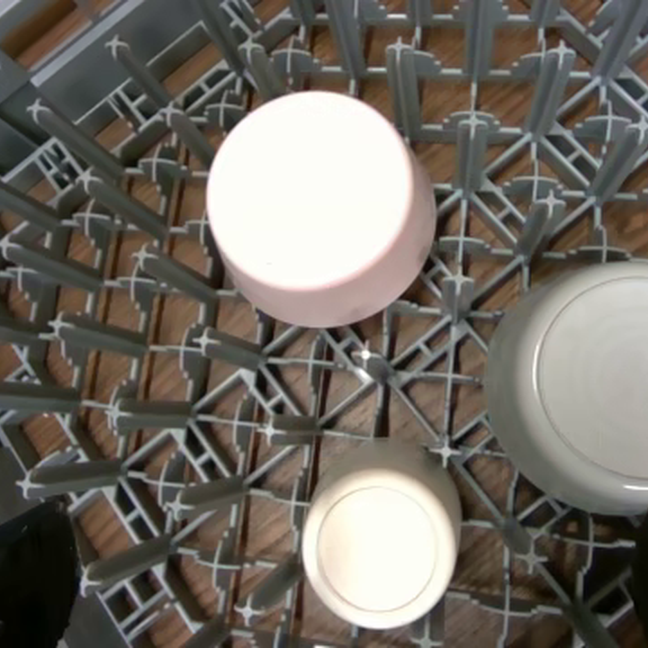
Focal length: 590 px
How far off are the gripper fingertips from the pale grey-white bowl seen at (629, 389)?
=> Approx. 17.4 cm
To have my jaws aim straight at the small white cup seen at (380, 539), which way in my camera view: up or down?
=> Down
The round pinkish-white cup seen at (319, 206): how do the jaws need to move on all three axes to get there?
=> 1.7 cm to the left, 0.8 cm up and 19.3 cm forward
side-to-side offset of the small white cup seen at (380, 539) from fingertips
=> 1.0 cm to the right
